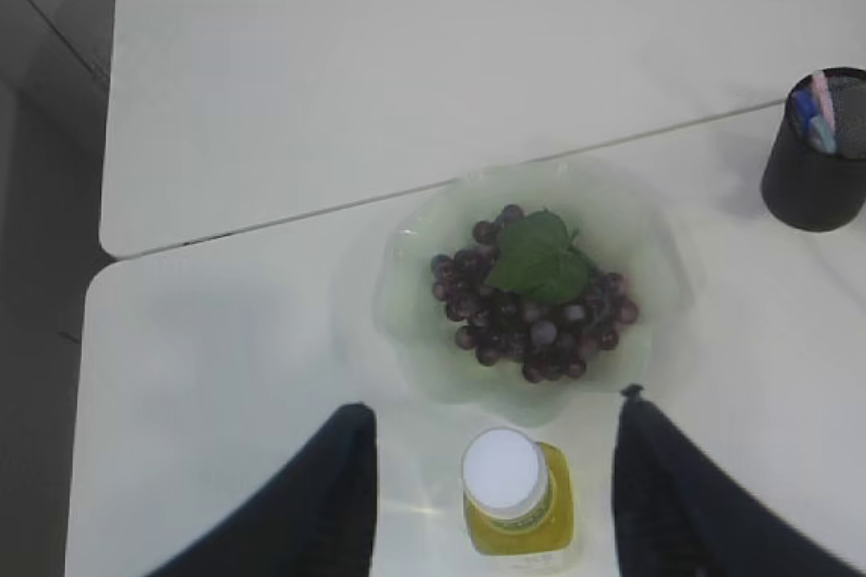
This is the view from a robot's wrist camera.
Query: What distance along the pointing axis separates the jaws from the bottle near x=518, y=503?
1: 4.0 inches
2: 13.0 inches
3: 7.2 inches
4: 23.5 inches
Result: 3
Query: sideways + vertical offset from gripper axis to the bottle near x=518, y=503
1: right: 0.6 inches, then down: 6.2 inches
2: right: 0.6 inches, then up: 6.2 inches
Result: 1
